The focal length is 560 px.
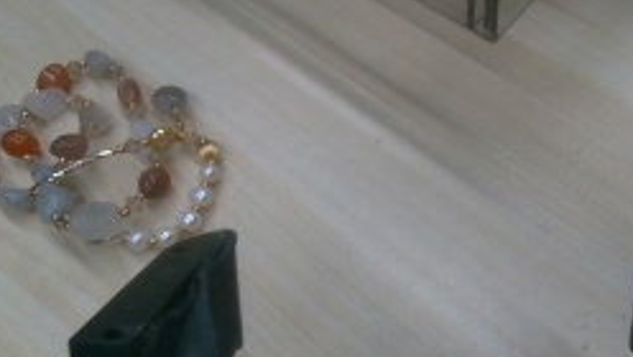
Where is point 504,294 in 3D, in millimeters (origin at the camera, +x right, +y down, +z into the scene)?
(44, 27, 125)

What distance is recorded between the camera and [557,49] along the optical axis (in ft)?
0.524

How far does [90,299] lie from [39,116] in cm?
6.2

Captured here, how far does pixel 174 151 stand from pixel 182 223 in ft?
0.077

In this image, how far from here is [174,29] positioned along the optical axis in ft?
0.609

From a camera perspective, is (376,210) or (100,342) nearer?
(100,342)

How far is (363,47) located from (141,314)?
0.121m

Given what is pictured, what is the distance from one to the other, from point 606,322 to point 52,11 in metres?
0.192

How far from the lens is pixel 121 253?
0.147 m

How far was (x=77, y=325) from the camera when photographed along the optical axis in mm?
139

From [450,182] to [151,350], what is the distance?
3.79 inches

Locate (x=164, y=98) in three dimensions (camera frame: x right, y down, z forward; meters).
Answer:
(-0.043, -0.023, 0.167)

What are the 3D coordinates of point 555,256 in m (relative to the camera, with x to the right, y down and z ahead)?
(0.058, 0.019, 0.128)

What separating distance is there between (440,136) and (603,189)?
1.77 inches

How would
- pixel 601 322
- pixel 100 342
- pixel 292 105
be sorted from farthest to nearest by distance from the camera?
pixel 292 105
pixel 601 322
pixel 100 342

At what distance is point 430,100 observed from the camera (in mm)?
157

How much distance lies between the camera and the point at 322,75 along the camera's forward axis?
16.7 centimetres

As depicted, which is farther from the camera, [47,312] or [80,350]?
[47,312]

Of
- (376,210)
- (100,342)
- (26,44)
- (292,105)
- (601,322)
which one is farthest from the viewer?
(26,44)

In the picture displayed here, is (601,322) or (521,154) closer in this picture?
(601,322)

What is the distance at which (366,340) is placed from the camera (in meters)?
0.126

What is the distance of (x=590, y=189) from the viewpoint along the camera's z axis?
135mm

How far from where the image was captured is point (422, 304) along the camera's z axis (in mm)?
128
